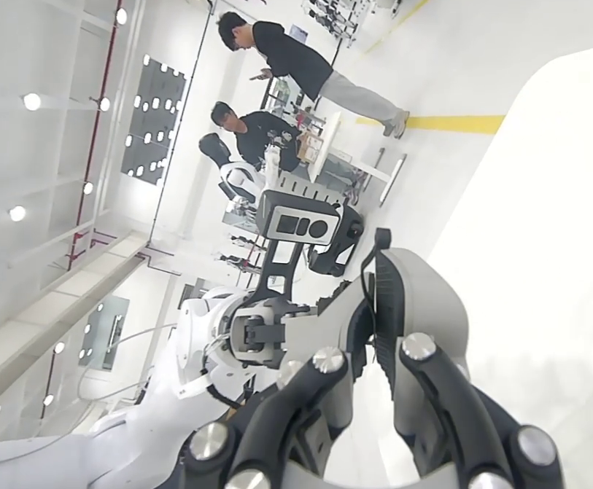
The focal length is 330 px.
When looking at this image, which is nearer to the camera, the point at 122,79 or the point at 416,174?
the point at 416,174

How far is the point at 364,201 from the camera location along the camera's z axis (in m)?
3.19

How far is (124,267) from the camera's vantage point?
654.0cm

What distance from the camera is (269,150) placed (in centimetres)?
287.8

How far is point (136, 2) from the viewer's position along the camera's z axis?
647.7cm

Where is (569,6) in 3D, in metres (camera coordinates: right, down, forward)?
(1.264, -1.112, 1.334)

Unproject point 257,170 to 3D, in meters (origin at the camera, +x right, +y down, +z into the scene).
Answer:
(-0.291, -0.641, 3.098)

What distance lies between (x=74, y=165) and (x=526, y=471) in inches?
285.02

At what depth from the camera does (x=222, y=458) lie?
2.72 inches

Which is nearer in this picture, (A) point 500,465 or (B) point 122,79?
(A) point 500,465

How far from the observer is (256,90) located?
251.34 inches

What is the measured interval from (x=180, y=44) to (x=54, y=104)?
2257 mm

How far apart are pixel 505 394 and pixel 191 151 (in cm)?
691.1

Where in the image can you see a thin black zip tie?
(378, 245)

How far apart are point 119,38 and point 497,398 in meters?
7.76

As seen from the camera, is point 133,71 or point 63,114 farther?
point 133,71

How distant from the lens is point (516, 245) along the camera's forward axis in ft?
1.08

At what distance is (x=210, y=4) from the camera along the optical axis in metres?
6.42
